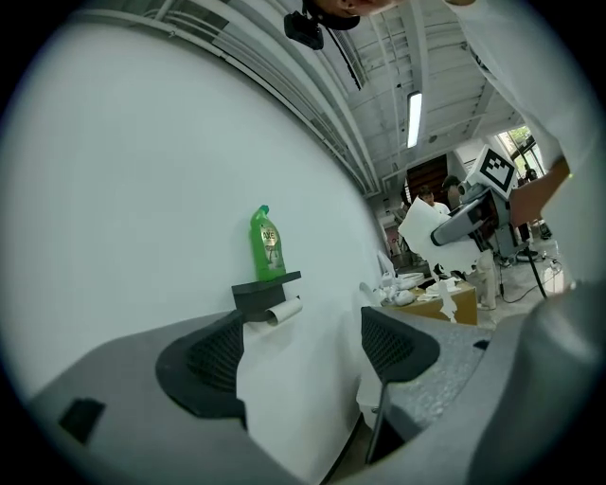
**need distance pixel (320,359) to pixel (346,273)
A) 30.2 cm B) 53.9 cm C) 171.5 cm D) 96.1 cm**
B) 53.9 cm

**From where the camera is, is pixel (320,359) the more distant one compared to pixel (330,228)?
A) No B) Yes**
A) No

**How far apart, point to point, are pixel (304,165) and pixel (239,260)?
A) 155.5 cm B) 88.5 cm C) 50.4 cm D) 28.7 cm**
B) 88.5 cm

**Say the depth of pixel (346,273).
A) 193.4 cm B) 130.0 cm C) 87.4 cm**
C) 87.4 cm

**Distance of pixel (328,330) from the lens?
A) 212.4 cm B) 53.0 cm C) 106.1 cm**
B) 53.0 cm

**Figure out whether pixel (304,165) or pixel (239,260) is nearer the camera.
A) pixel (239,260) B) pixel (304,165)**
A) pixel (239,260)

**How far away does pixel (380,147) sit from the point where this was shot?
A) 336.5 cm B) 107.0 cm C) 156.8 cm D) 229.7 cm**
D) 229.7 cm

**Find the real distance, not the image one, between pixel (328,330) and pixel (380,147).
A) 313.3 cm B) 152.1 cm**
A) 313.3 cm

